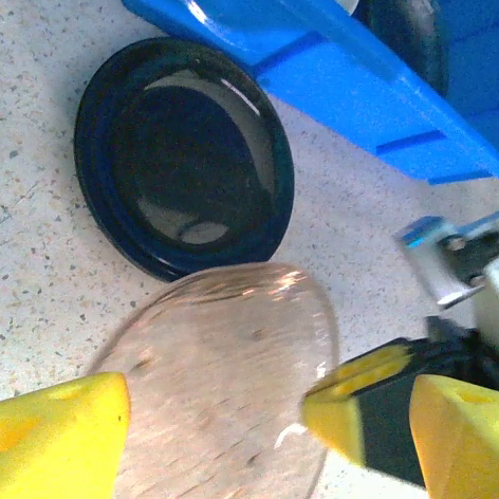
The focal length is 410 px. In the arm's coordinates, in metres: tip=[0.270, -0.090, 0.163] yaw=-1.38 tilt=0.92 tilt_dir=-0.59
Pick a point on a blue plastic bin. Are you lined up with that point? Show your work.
Blue plastic bin: pixel (299, 44)
Where the gripper would land, going straight down: (63, 341)
Gap right in the image ~ 0.099 m
Gap up in the image ~ 0.171 m
Image right, in the arm's axes = (cos(yaw), sin(yaw)) = (cos(-1.38), sin(-1.38)) = (0.190, -0.982)
Image up, in the arm's axes = (-sin(yaw), cos(yaw)) = (0.982, 0.190)
Move = gap right * image right + gap up * image up = 0.099 * (0.190, -0.982) + 0.171 * (0.982, 0.190) = (0.187, -0.065) m
New position = tip + move = (0.270, -0.090) + (0.187, -0.065) = (0.457, -0.155) m
Length of the move = sqrt(0.187**2 + (-0.065)**2) = 0.198 m
Lined up (within 0.02 m)? 0.198 >= 0.02, so no
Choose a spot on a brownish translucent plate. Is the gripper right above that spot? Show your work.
Brownish translucent plate: pixel (222, 356)
Where the gripper would land, going straight down: (63, 341)
Gap right in the image ~ 0.097 m
Gap up in the image ~ -0.015 m
Image right, in the arm's axes = (cos(yaw), sin(yaw)) = (cos(-1.38), sin(-1.38)) = (0.190, -0.982)
Image up, in the arm's axes = (-sin(yaw), cos(yaw)) = (0.982, 0.190)
Move = gap right * image right + gap up * image up = 0.097 * (0.190, -0.982) + (-0.015) * (0.982, 0.190) = (0.004, -0.098) m
New position = tip + move = (0.270, -0.090) + (0.004, -0.098) = (0.274, -0.188) m
Length of the move = sqrt(0.004**2 + (-0.098)**2) = 0.098 m
Lined up (within 0.02 m)? 0.098 >= 0.02, so no
